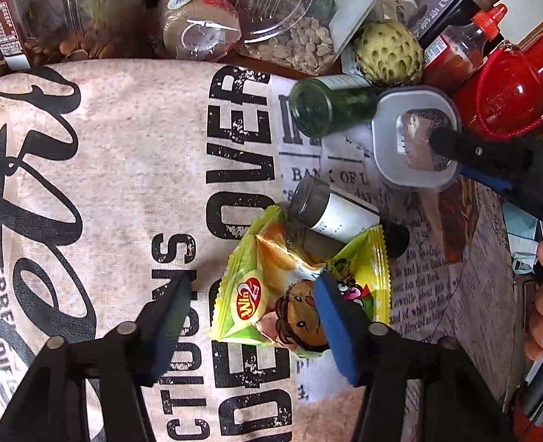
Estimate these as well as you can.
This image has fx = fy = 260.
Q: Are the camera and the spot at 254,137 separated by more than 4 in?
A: yes
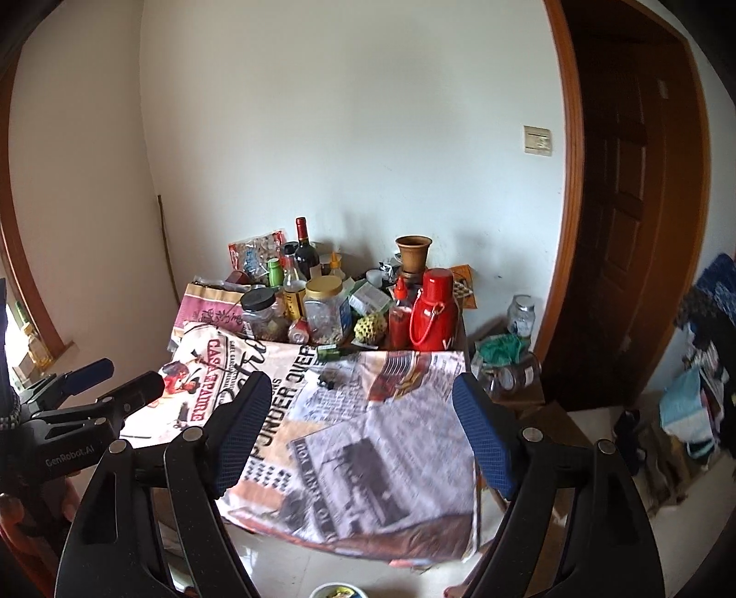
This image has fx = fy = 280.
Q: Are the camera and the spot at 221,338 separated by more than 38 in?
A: no
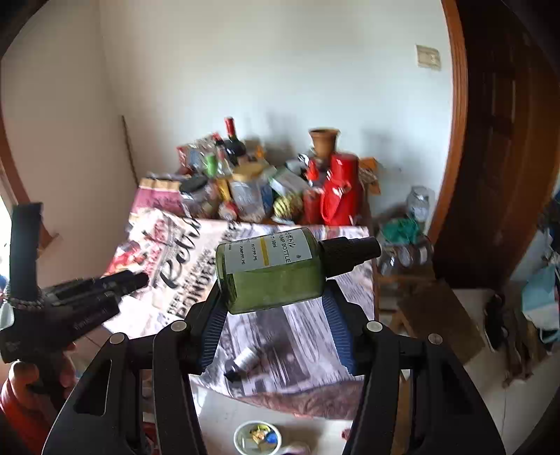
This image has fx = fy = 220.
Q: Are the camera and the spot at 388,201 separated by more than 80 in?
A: no
